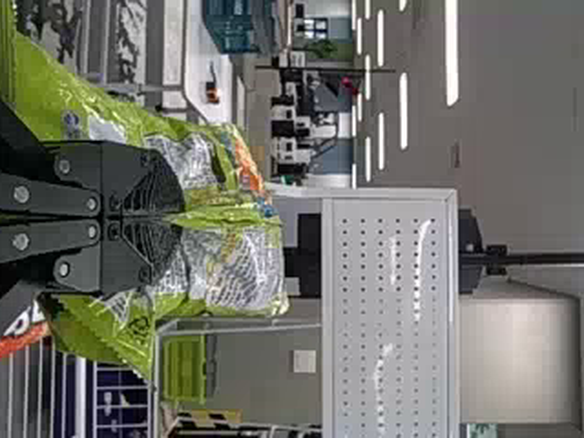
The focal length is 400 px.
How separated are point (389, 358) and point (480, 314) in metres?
1.870

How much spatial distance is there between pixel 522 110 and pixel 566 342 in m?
1.644

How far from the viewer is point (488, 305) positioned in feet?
7.030

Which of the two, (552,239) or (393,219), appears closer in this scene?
(393,219)

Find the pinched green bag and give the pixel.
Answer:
[229,265]

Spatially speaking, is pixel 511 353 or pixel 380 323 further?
pixel 511 353

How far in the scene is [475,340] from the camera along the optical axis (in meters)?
2.139

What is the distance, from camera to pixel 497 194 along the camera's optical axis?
3.116 meters

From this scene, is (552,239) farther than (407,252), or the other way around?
(552,239)

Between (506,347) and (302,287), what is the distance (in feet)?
4.450

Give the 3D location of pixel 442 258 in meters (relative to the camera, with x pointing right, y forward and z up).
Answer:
(0.213, 0.545, -0.055)

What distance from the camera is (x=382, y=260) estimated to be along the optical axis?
0.550 m

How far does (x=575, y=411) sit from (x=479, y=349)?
63.0cm

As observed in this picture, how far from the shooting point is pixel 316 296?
159.1cm

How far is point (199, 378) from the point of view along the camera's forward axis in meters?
1.917

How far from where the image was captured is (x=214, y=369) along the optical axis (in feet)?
6.760

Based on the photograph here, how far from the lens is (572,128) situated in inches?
88.41

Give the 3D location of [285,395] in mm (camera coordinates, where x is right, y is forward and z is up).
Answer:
(-32, 2203, -981)
